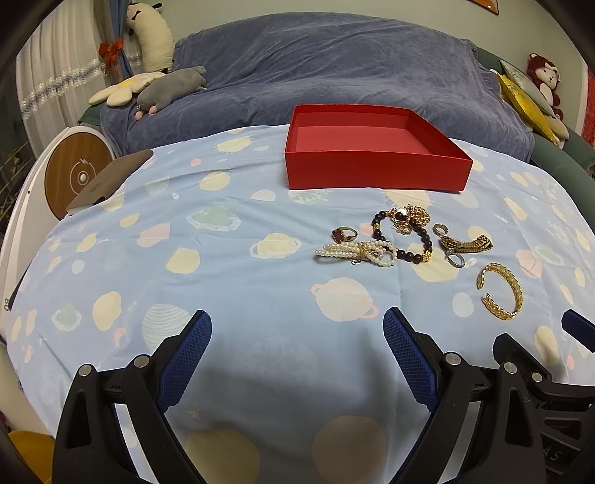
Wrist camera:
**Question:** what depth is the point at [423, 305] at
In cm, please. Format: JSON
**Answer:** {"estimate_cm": 15.8}

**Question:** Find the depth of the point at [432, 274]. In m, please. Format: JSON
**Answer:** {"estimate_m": 0.176}

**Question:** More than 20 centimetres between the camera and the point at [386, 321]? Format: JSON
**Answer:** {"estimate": false}

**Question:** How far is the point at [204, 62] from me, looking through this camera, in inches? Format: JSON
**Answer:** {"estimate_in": 40.0}

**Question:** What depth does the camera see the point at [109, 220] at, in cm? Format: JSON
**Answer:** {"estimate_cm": 26.9}

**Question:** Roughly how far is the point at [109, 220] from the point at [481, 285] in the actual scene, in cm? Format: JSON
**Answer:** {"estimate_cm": 48.3}

